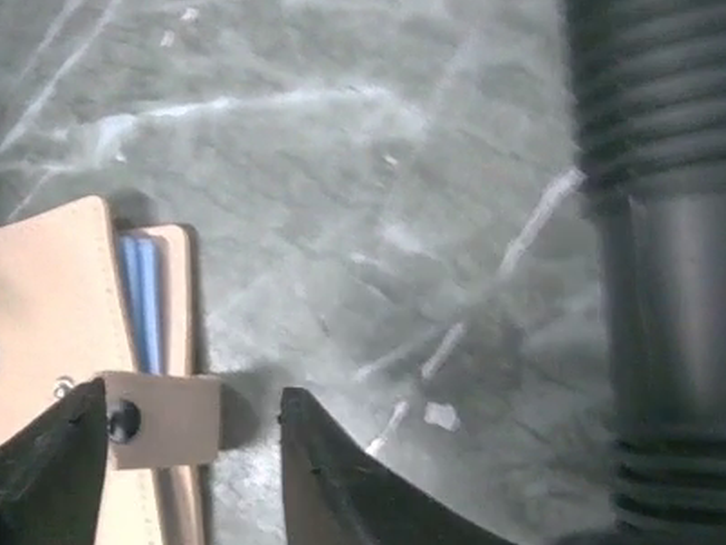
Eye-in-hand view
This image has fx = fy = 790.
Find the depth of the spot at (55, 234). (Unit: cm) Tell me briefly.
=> Estimated at 21.2 cm.
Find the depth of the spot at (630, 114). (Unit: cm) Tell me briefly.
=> Estimated at 14.4 cm.
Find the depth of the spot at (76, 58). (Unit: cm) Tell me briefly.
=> Estimated at 22.6 cm.
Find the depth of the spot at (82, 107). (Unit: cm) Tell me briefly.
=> Estimated at 22.5 cm.
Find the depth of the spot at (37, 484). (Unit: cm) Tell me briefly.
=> Estimated at 8.8 cm.
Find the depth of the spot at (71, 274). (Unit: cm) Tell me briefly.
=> Estimated at 21.0 cm.
